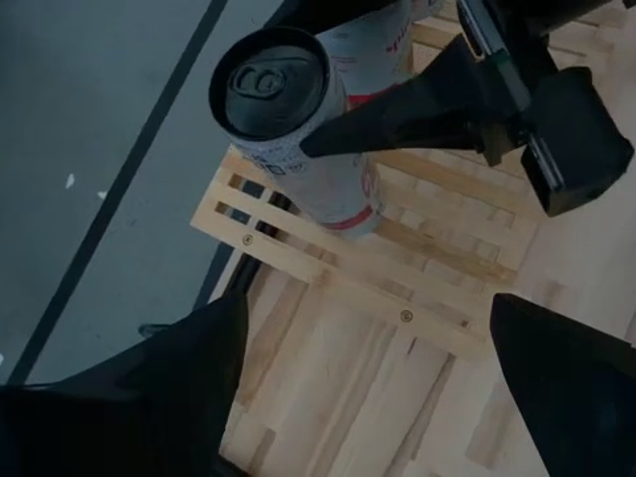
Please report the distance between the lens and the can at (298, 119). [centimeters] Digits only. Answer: 17
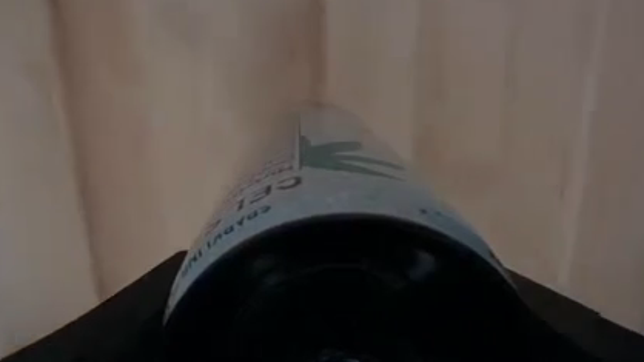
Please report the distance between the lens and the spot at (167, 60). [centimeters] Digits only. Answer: 25
